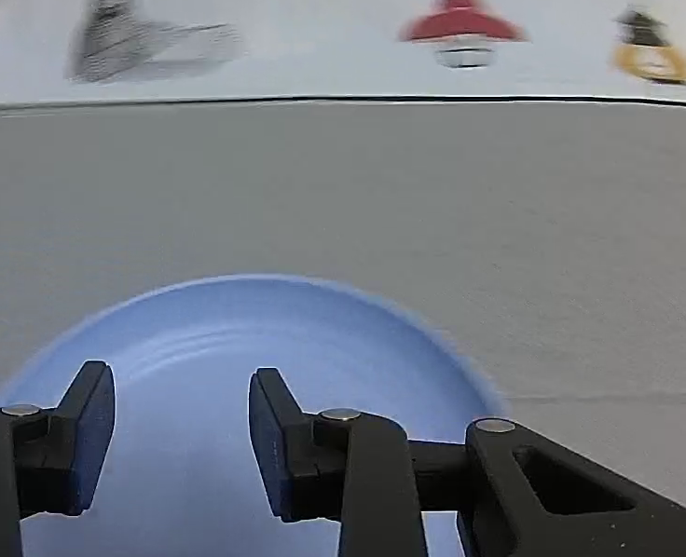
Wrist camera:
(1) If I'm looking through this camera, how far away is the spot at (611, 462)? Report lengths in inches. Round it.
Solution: 10 inches
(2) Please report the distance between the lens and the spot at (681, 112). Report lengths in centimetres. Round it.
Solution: 40 centimetres
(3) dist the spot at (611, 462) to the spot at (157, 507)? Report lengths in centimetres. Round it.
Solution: 17 centimetres
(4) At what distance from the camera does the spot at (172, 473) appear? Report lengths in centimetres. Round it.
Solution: 25 centimetres
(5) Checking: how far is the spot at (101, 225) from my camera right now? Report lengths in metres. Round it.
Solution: 0.34 metres
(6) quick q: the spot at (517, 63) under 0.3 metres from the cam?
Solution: no
